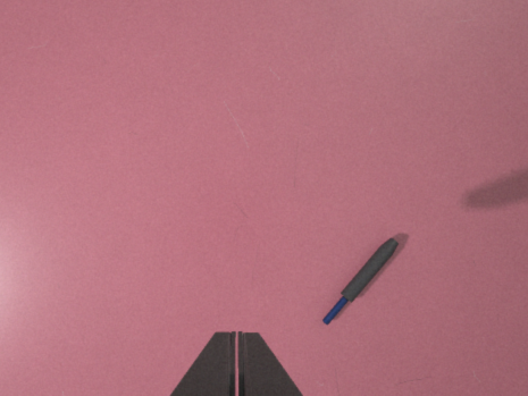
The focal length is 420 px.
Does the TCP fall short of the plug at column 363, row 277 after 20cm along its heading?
No

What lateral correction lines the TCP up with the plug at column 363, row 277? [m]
Right 0.067m

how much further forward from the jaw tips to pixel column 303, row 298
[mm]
95mm

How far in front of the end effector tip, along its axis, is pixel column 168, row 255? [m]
0.092m

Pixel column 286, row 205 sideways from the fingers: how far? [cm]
Right 2.7cm

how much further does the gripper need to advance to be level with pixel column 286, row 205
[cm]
9.2cm

